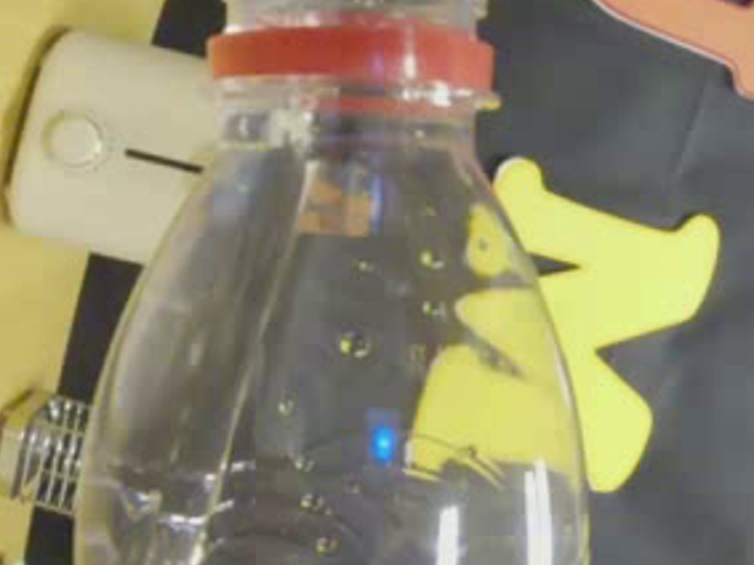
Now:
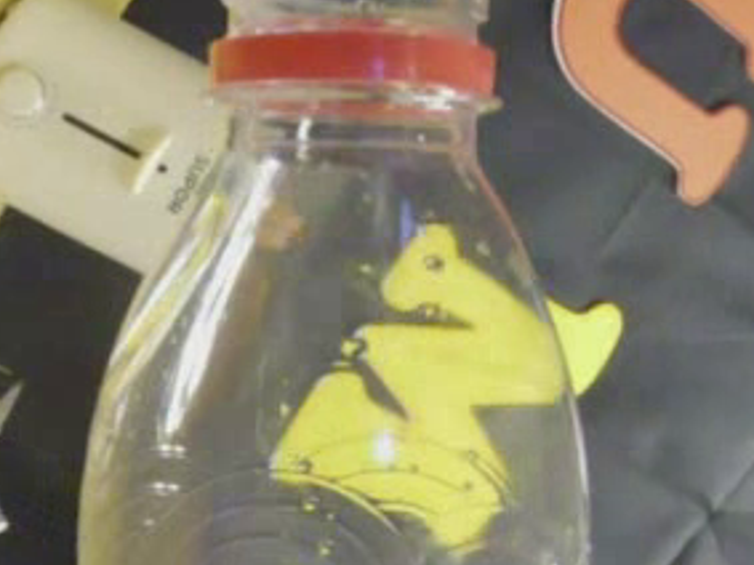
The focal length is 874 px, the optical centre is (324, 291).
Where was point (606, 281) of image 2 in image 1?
[691, 193]
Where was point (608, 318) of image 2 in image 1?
[703, 230]
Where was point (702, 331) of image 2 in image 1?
out of view
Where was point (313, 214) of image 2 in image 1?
moved
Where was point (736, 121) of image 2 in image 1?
out of view
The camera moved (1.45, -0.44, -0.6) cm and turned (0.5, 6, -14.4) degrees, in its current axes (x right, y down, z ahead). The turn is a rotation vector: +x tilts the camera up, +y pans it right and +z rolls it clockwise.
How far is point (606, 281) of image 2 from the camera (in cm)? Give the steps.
In image 1: (691, 193)
Lens distortion: too large to triangulate
Estimated depth ≈ 92.2 cm
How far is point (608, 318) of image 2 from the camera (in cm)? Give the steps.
In image 1: (703, 230)
Lens distortion: too large to triangulate
Estimated depth ≈ 94.0 cm
